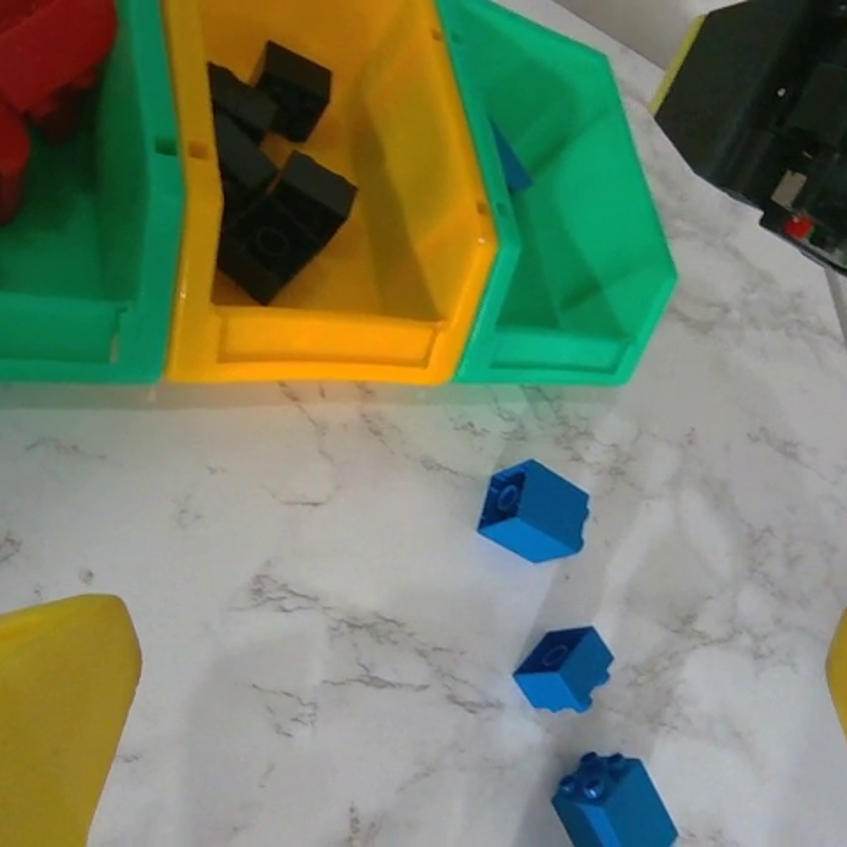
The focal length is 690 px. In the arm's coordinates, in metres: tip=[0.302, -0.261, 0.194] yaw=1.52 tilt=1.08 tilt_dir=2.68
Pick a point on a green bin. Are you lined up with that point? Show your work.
Green bin: pixel (20, 336)
Where the gripper would land if lowered straight down: (154, 687)
Gap right in the picture ≈ -0.067 m
Gap up in the picture ≈ 0.093 m
Picture right, in the arm's axes = (cos(yaw), sin(yaw)) = (cos(1.52), sin(1.52)) = (0.051, 0.999)
Picture up, in the arm's axes = (-sin(yaw), cos(yaw)) = (-0.999, 0.051)
Move = gap right · picture right + gap up · picture up = -0.067 · (0.051, 0.999) + 0.093 · (-0.999, 0.051) = (-0.096, -0.062) m
New position = tip + move = (0.302, -0.261) + (-0.096, -0.062) = (0.206, -0.323) m
Distance to move = √((-0.096)² + (-0.062)²) = 0.114 m
Lined up (within 0.02 m)? 0.114 ≥ 0.02, so no
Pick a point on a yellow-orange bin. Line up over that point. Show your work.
Yellow-orange bin: pixel (390, 159)
Where the gripper would land if lowered straight down: (154, 687)
Gap right in the picture ≈ 0.050 m
Gap up in the picture ≈ 0.237 m
Picture right, in the arm's axes = (cos(yaw), sin(yaw)) = (cos(1.52), sin(1.52)) = (0.051, 0.999)
Picture up, in the arm's axes = (-sin(yaw), cos(yaw)) = (-0.999, 0.051)
Move = gap right · picture right + gap up · picture up = 0.050 · (0.051, 0.999) + 0.237 · (-0.999, 0.051) = (-0.234, 0.062) m
New position = tip + move = (0.302, -0.261) + (-0.234, 0.062) = (0.068, -0.199) m
Distance to move = √((-0.234)² + 0.062²) = 0.242 m
Lined up already (within 0.02 m)? 0.242 ≥ 0.02, so no
